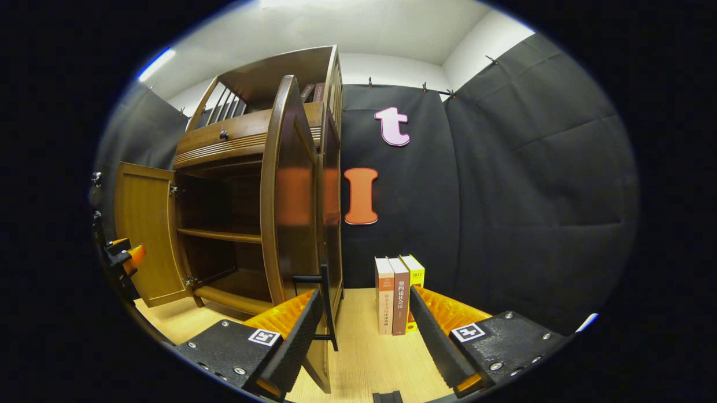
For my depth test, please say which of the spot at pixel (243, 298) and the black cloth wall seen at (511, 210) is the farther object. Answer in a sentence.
Depth comparison of the spot at pixel (243, 298) and the black cloth wall seen at (511, 210): the farther is the black cloth wall seen at (511, 210).
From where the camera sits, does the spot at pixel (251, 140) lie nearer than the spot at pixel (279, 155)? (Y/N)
N
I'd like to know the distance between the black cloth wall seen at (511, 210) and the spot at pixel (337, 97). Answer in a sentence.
The segment joining the black cloth wall seen at (511, 210) and the spot at pixel (337, 97) has a length of 95.9 centimetres.
